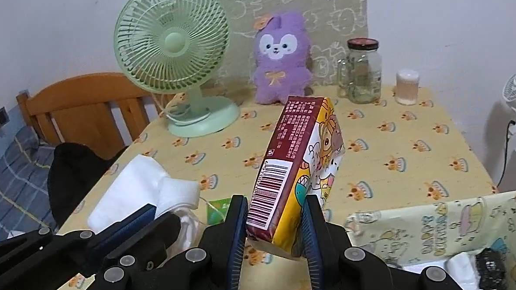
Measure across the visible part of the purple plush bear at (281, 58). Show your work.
Actual span ≈ 11.8 cm
Edge pixels: (256, 58), (306, 58)
Span in the image = 306 − 256 = 50 px
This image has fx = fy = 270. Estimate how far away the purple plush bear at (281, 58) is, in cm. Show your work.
Depth = focal length × actual span ÷ span in the image = 270 × 11.8 ÷ 50 = 63.7 cm
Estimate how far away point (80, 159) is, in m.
0.74
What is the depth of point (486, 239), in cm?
20.3
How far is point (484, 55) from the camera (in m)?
0.57
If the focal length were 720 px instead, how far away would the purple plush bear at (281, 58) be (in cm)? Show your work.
Depth = focal length × actual span ÷ span in the image = 720 × 11.8 ÷ 50 = 169.9 cm
